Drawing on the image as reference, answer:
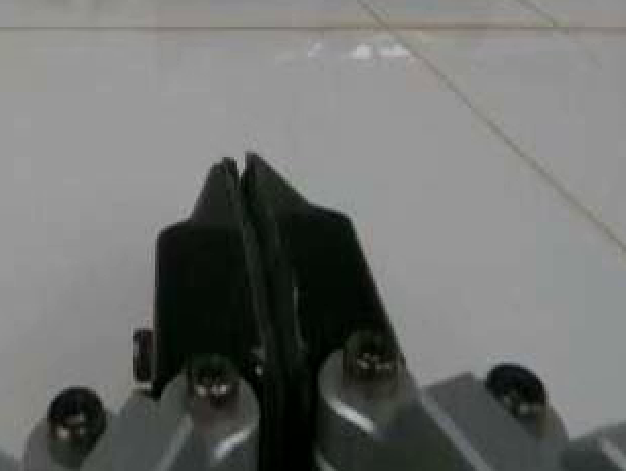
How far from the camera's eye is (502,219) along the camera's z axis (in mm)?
165

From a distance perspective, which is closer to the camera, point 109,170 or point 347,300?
point 347,300

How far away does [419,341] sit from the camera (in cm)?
14.4

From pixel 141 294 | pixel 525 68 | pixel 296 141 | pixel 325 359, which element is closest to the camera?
pixel 325 359

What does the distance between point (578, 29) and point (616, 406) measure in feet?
0.34

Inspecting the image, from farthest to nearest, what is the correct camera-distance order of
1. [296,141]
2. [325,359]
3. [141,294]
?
[296,141], [141,294], [325,359]

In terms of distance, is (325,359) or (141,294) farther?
(141,294)

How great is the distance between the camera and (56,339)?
13.3 centimetres

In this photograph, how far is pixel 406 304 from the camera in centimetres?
14.9

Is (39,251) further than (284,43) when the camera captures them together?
No

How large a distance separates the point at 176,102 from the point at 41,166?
3.9 centimetres

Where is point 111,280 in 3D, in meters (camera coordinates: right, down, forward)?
(-0.045, 0.008, 0.143)

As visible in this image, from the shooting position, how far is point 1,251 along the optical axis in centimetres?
14.3

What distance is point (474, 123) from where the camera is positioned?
184 mm

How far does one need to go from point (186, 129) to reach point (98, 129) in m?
0.02

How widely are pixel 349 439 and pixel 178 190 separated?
83mm

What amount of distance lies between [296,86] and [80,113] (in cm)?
6.0

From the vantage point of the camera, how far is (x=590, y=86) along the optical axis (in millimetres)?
196

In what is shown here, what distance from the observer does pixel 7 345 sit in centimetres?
13.0

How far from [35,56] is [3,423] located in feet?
0.31

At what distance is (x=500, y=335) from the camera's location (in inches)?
5.78

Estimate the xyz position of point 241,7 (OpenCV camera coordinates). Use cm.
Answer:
(-2.3, -5.4, 20.5)

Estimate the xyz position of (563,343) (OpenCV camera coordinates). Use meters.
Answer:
(0.049, 0.016, 0.148)
